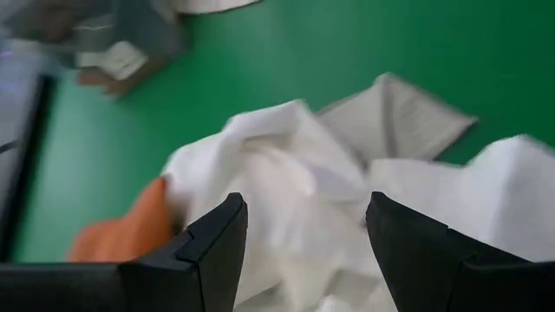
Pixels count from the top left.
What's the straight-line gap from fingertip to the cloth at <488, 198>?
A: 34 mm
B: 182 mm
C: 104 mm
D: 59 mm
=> C
